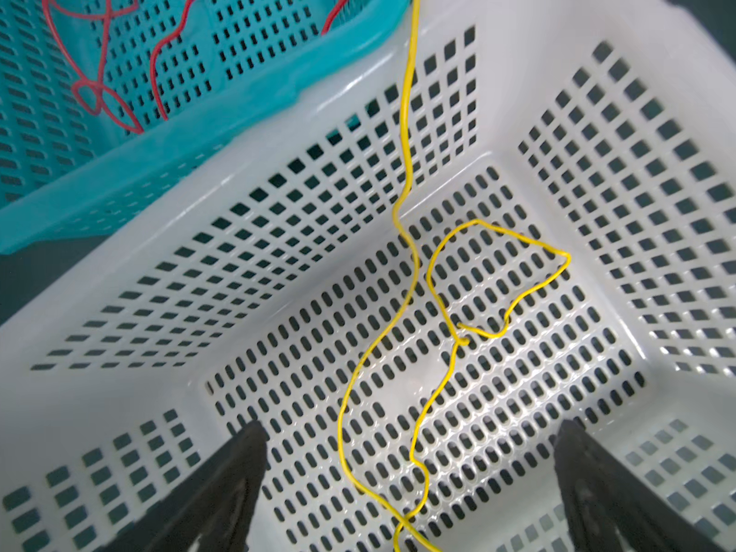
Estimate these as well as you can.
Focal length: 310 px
In a straight line, how far is the teal basket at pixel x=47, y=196 from the fingertips? Measure in centimeters.
Approx. 16.4 centimetres.
